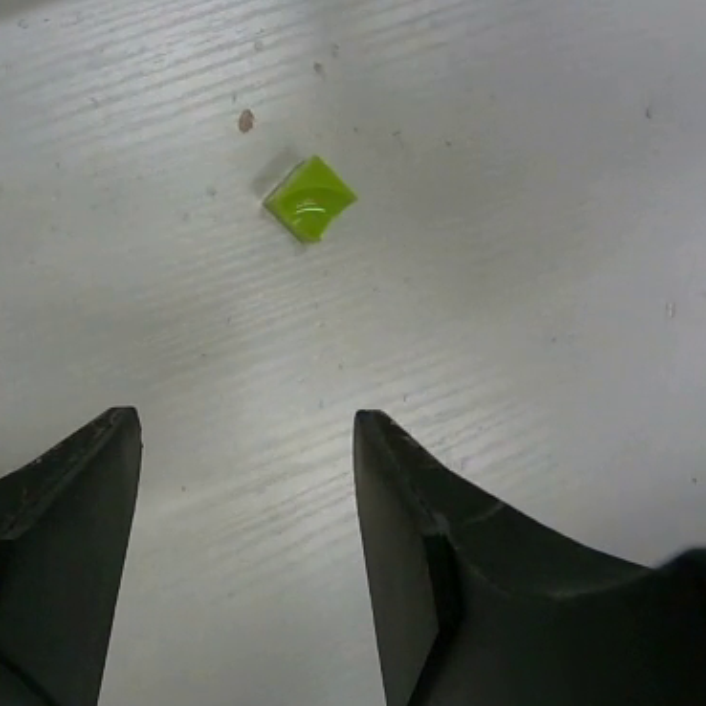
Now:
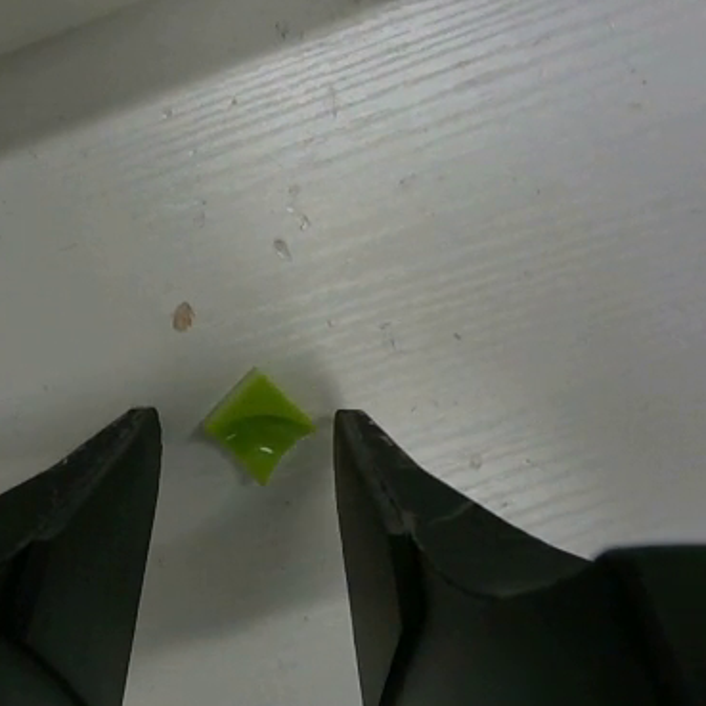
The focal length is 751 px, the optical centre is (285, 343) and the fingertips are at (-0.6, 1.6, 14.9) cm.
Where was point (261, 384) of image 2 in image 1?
[317, 166]
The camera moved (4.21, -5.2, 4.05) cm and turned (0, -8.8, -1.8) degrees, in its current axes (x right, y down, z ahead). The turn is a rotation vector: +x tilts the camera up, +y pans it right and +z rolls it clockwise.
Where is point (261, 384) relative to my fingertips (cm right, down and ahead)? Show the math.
Match in image 1: (317, 166)
Lens distortion: small
Corrected for the turn = (317, 166) rotated by (0, 8.8, 1.8) degrees = (440, 166)
Shift in y = 166 - 384 = -218 px
Pixels from centre = 166 - 343 = -177 px
Depth = (focal length * move down - pixels from centre * move ahead) / shift = (751 * (-5.2) - (-177) * 4.05) / (-218) = (-3905.2 - (-716.85)) / (-218) = -3188.35 / (-218) = 14.6 cm
Right of the camera = (x - centre x) * depth / focal length = (261 - 285) * 14.6 / 751 = -0.5 cm
Down from the camera = (y - centre y) * depth / focal length = (384 - 343) * 14.6 / 751 = 0.8 cm
From the fingertips = (right, down, depth) - fingertips = (-0.5, 0.8, 14.6) - (-0.6, 1.6, 14.9) = (0.1, -0.8, -0.3) cm
Would the fingertips close on that exact spot? yes
